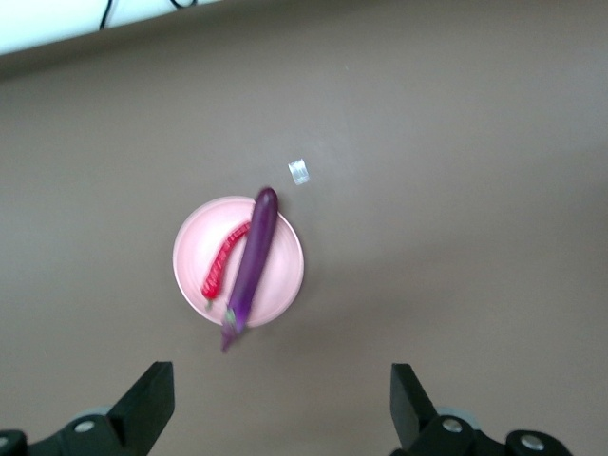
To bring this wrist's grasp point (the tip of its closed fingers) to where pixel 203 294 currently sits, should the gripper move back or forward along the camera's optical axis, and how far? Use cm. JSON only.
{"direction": "forward", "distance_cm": 39.8}

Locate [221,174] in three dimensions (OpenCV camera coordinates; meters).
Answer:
(-0.134, -0.091, 0.577)

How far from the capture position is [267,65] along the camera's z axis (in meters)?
0.563

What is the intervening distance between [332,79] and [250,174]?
19.3 cm

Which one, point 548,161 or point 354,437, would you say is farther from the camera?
point 354,437

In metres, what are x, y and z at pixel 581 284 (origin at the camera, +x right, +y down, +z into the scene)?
(0.431, 0.082, 0.572)

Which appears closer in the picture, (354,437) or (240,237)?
(240,237)

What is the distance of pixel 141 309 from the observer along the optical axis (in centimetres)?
59.6

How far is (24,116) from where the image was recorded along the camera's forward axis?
0.579 meters

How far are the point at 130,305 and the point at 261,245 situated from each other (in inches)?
9.85

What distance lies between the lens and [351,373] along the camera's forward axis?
0.594 metres

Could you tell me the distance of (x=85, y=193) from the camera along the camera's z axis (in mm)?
585

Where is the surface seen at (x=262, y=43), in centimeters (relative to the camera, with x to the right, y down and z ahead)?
(-6.8, -28.9, 56.0)

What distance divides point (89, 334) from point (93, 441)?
1.966 feet

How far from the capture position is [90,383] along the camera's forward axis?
0.608 metres

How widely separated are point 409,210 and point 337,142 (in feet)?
0.503

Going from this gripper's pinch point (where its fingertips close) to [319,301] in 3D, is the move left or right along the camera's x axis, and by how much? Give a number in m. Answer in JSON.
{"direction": "right", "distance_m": 0.031}

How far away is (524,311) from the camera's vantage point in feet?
1.896

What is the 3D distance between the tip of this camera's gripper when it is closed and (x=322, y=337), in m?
0.442

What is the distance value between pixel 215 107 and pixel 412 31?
1.058 ft

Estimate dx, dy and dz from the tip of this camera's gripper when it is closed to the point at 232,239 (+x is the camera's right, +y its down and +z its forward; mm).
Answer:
(-103, -51, 395)

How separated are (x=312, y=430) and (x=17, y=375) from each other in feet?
1.638

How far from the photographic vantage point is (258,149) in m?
0.573

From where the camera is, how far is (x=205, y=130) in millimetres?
573
